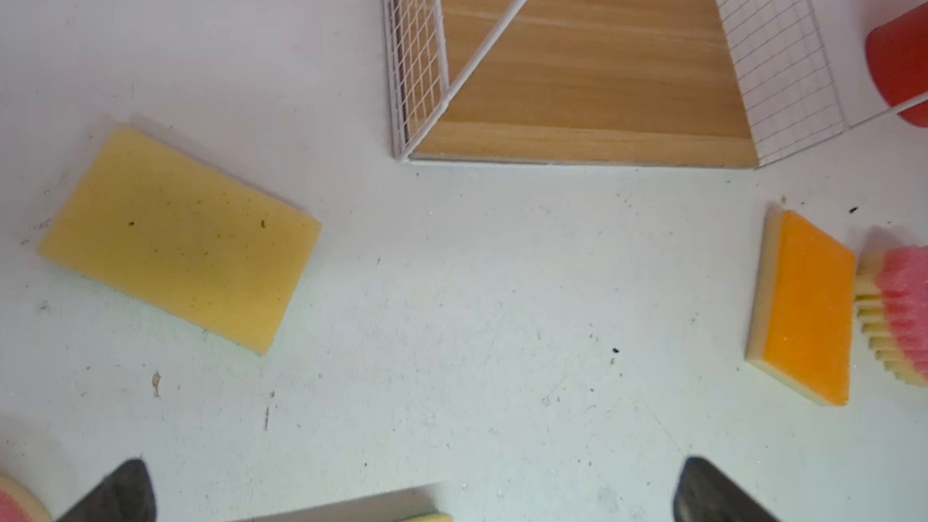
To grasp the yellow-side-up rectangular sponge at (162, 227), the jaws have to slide left.
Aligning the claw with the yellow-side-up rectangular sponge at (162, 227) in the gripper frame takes 4.8 inches to the left and 1.8 inches down.
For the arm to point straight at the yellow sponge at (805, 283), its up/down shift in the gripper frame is 5.7 inches down.
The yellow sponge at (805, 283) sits 16.2 inches from the gripper's fingertips.
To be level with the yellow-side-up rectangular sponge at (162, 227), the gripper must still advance 6.4 inches.
